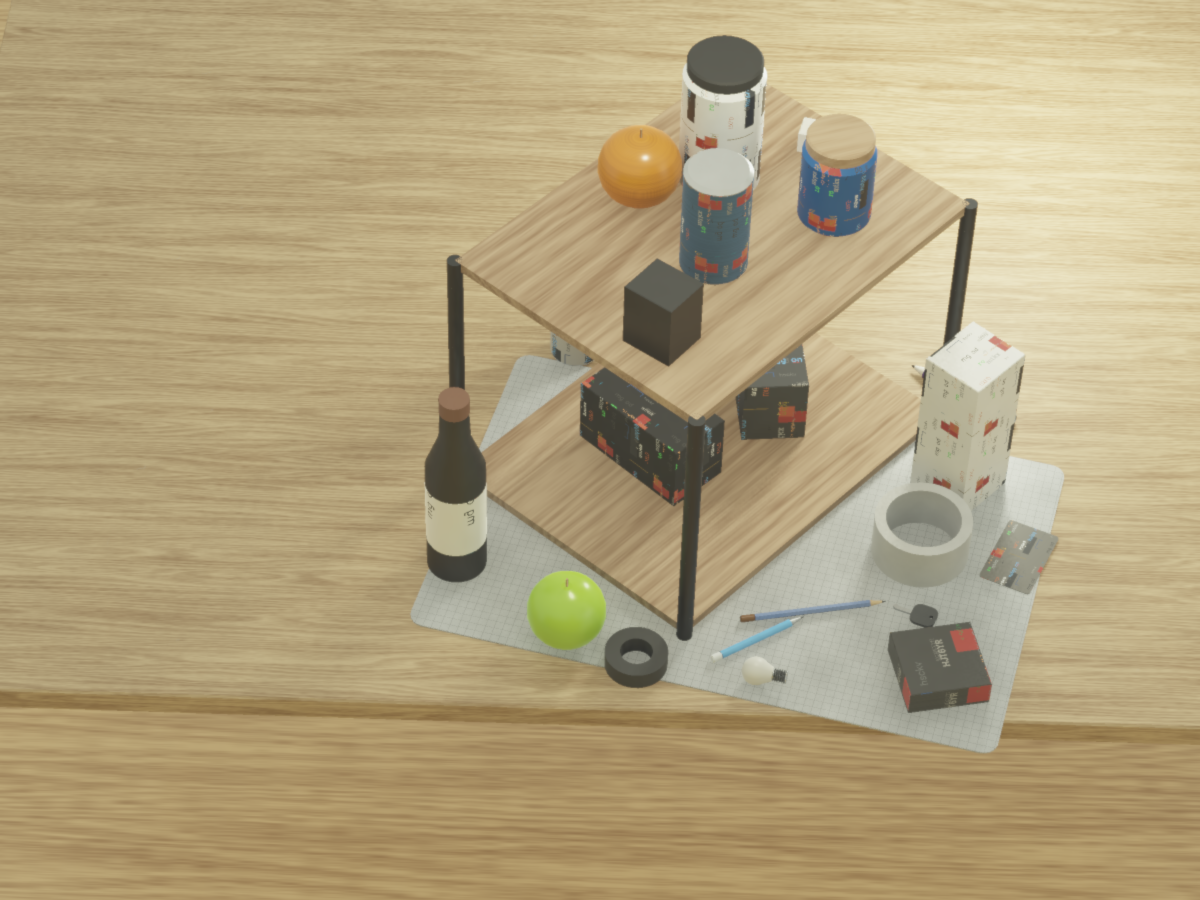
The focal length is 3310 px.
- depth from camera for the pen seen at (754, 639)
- 324 cm
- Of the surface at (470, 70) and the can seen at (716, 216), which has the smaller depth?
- The can seen at (716, 216)
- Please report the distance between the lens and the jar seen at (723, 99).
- 313 cm
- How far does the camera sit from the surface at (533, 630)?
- 321 cm
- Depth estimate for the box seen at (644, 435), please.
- 332 cm
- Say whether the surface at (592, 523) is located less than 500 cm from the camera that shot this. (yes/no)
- Yes
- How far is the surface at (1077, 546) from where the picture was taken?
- 334 cm
